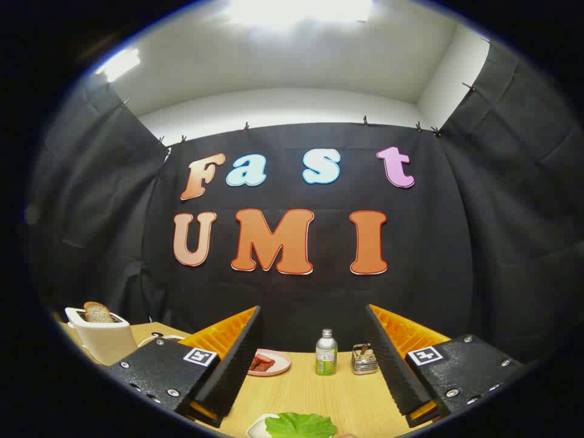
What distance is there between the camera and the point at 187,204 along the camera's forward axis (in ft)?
3.630

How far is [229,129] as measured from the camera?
151.3cm

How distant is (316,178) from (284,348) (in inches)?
37.21

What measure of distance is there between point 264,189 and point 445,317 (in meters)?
1.171

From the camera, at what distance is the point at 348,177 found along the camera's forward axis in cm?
98.4

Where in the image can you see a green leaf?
[300, 424]

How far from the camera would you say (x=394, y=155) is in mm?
1018

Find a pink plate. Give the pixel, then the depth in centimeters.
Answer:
[277,365], 48.4 centimeters

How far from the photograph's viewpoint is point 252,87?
1.815 metres

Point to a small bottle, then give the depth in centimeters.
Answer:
[325,353], 40.9 centimeters

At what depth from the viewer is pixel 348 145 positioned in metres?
1.089

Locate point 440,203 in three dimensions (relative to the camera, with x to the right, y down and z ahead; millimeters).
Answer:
(764, -104, 832)

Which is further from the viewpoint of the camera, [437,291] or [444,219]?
[444,219]

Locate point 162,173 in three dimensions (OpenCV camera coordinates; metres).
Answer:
(-1.017, -0.408, 1.284)

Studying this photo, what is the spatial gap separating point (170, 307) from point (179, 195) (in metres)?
0.794

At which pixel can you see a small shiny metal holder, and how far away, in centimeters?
(364,359), 39.8 centimeters

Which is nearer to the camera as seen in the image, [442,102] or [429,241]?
[429,241]

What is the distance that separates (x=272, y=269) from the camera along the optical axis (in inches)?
33.42

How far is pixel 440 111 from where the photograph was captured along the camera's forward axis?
1287mm

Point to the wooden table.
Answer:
[317, 389]

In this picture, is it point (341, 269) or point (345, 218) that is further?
point (345, 218)

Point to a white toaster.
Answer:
(101, 337)

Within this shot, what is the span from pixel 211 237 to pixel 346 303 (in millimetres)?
741
